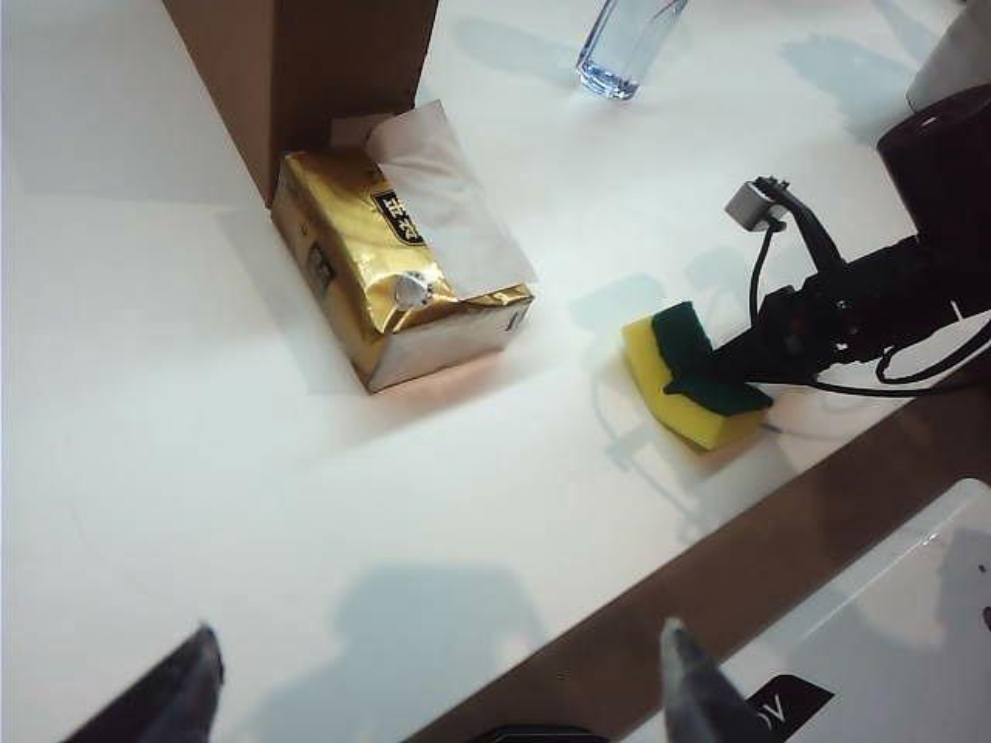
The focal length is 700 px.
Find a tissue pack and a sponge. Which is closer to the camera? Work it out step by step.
Tissue pack: at (397, 316), depth ~ 36.7 cm
Sponge: at (709, 410), depth ~ 44.7 cm
Depths: 36.7 < 44.7
Closer: tissue pack
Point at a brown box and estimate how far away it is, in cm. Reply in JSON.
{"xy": [287, 68], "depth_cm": 36.5}
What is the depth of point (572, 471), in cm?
42.0
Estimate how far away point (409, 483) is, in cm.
38.1
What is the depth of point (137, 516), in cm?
32.8
